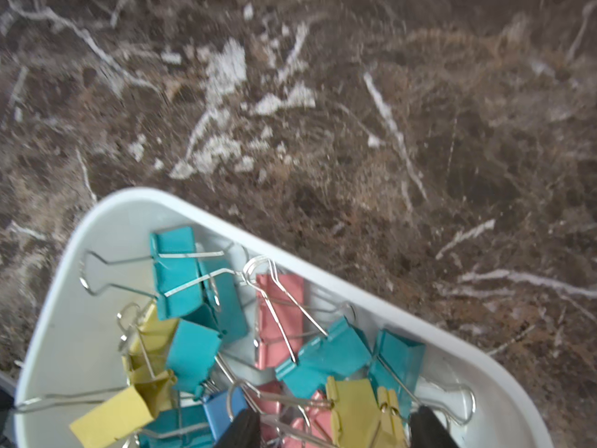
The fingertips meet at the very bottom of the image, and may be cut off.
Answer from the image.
Q: Is the box located at (55,357) on the left or right of the gripper as seen in the photo?
A: left
Q: camera to the box located at (55,357) distance pls
(Unit: inches)
A: 6.8
